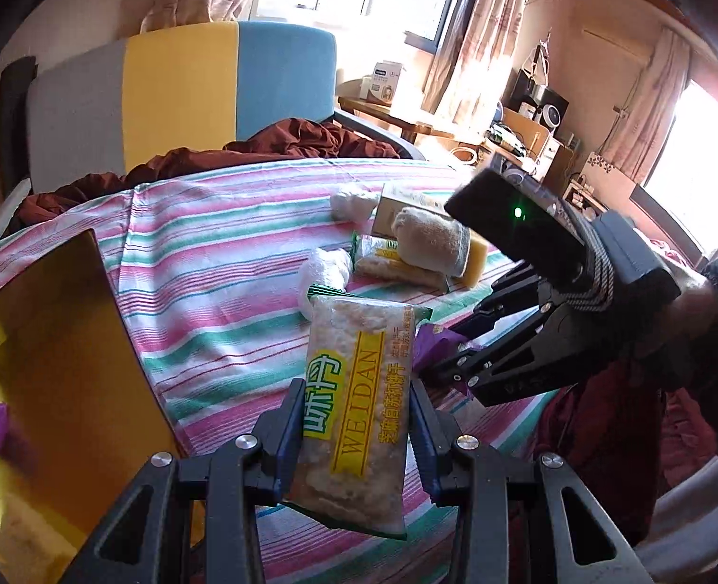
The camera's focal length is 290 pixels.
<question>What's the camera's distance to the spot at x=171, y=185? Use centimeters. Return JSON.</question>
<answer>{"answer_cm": 33.9}</answer>
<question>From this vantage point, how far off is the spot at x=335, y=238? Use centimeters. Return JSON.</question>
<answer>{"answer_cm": 32.4}</answer>
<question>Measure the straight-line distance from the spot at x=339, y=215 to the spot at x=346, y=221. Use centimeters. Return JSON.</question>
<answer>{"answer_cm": 1.3}</answer>
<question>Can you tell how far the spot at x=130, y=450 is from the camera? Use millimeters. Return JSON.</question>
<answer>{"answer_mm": 121}</answer>
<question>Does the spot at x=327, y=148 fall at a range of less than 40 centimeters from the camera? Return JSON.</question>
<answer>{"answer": false}</answer>
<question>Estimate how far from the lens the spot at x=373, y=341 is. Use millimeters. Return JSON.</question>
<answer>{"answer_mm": 109}</answer>
